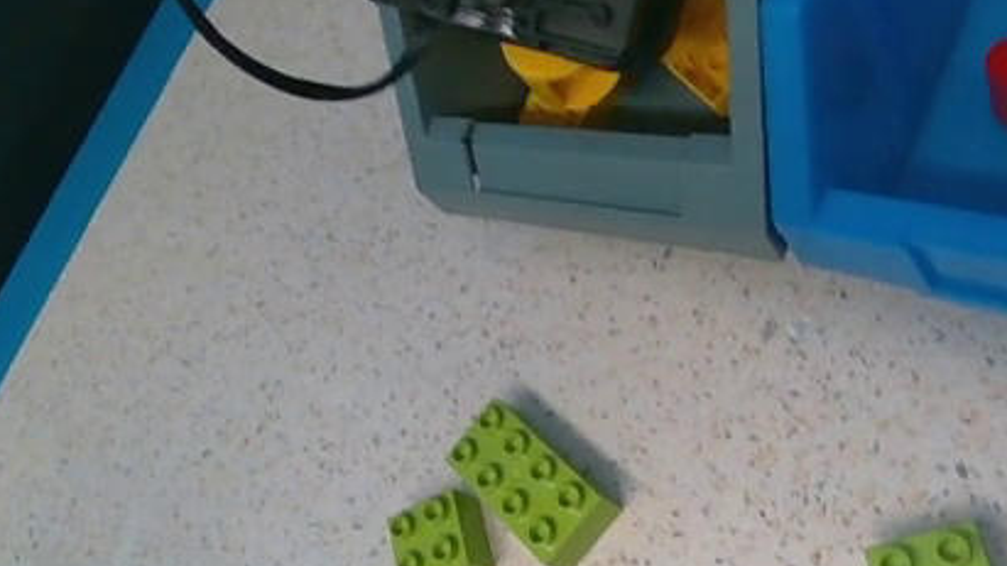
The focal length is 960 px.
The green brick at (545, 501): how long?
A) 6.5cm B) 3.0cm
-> A)
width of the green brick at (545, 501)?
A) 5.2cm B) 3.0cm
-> B)
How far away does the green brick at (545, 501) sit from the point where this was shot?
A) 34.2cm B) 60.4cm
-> A)
